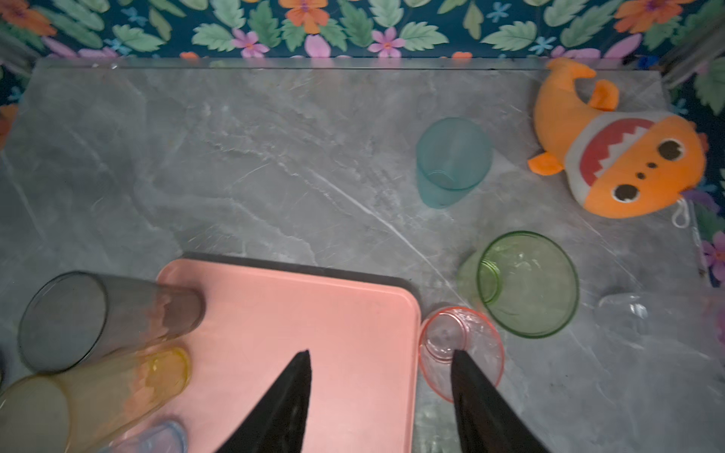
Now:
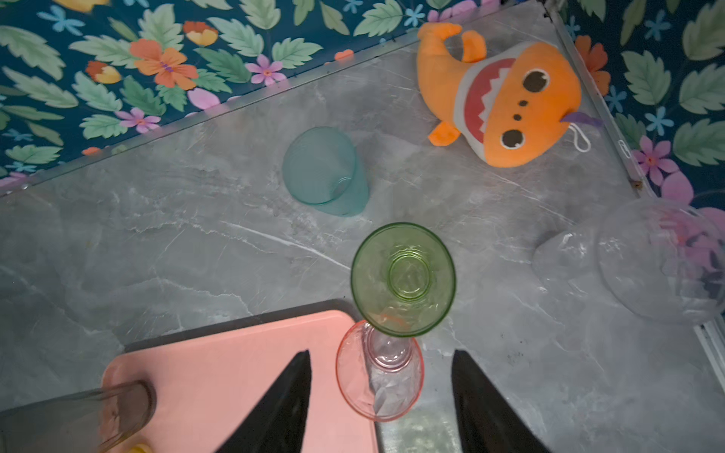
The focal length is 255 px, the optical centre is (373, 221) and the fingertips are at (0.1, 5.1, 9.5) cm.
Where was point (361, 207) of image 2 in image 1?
[450, 203]
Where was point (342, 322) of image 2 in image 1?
[403, 302]
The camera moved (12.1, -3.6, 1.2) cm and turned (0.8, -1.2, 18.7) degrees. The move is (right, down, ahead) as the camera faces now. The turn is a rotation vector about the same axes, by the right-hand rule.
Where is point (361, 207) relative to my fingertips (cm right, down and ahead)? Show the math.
Same point in image 1: (450, 203)
Lens distortion: small
With the camera's turn undone = (450, 203) rotated by (-0.8, 1.2, -18.7) degrees = (446, 182)
Disparity in x = 446 - 361 = 85 px
Pixels from centre = 446 - 373 = 73 px
Depth = (focal length * move right - pixels from centre * move ahead) / disparity = (255 * 12.1 - 73 * 1.2) / 85 = (3085.5 - 87.6) / 85 = 2997.9 / 85 = 35.3 cm
Right of the camera: about -1.6 cm
Down from the camera: about -1.8 cm
Offset = (right, down, depth) - fingertips = (-1.6, -1.8, 35.3) - (0.1, 5.1, 9.5) = (-1.7, -6.9, 25.8) cm
Would the fingertips close on that exact spot? no
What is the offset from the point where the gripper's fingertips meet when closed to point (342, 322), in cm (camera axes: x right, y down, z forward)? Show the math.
Same point in image 1: (403, 302)
Lens distortion: small
With the camera's turn undone = (403, 302) rotated by (-0.8, 1.2, -18.7) degrees = (434, 291)
Disparity in x = 434 - 342 = 92 px
Pixels from centre = 434 - 373 = 61 px
Depth = (focal length * move right - pixels from centre * move ahead) / disparity = (255 * 12.1 - 61 * 1.2) / 92 = (3085.5 - 73.2) / 92 = 3012.3 / 92 = 32.7 cm
Right of the camera: about -4.0 cm
Down from the camera: about 12.3 cm
Offset = (right, down, depth) - fingertips = (-4.0, 12.3, 32.7) - (0.1, 5.1, 9.5) = (-4.1, 7.2, 23.2) cm
Would the fingertips close on that exact spot? no
